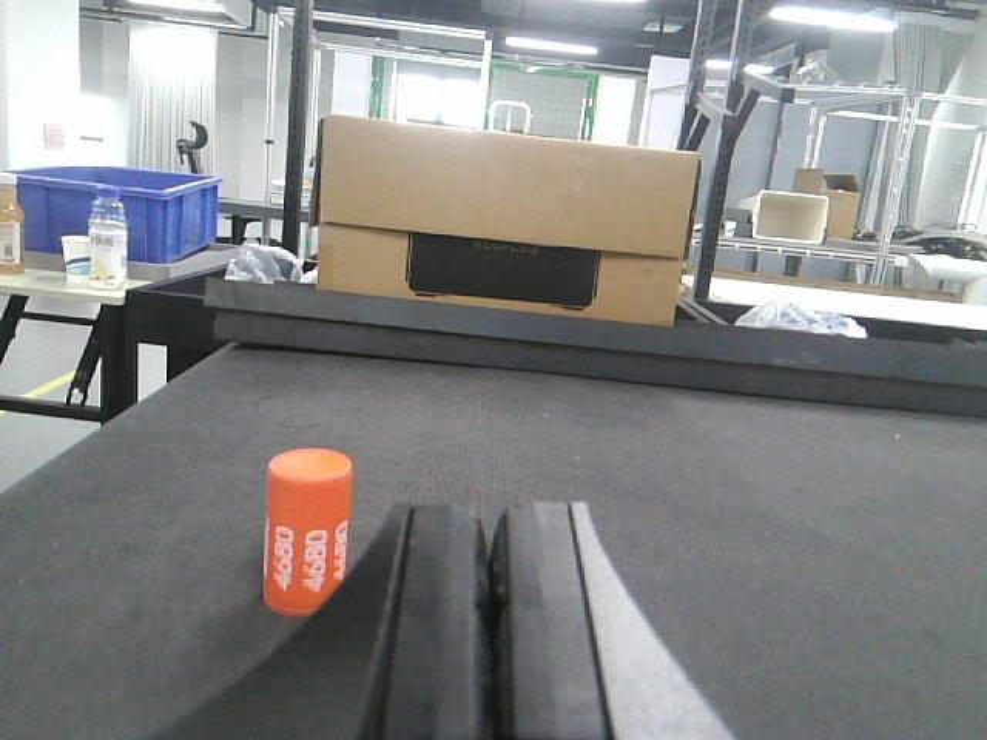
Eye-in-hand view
> If a background remover erased everything farther away than the nearer of the bottle at pixel 108,219 and the orange cylinder at pixel 310,481, would the bottle at pixel 108,219 survive?
No
> Which direction, right or left, would a camera pan that heads toward the plastic bag at pixel 793,316?
Right
> If a robot asked for the leftmost of the bottle at pixel 108,219 and the orange cylinder at pixel 310,481 picked the bottle at pixel 108,219, did it make a mistake?
No
> If the camera rolled a half turn around its lens axis, which side of the image would the bottle at pixel 108,219 be on, left or right?
Right
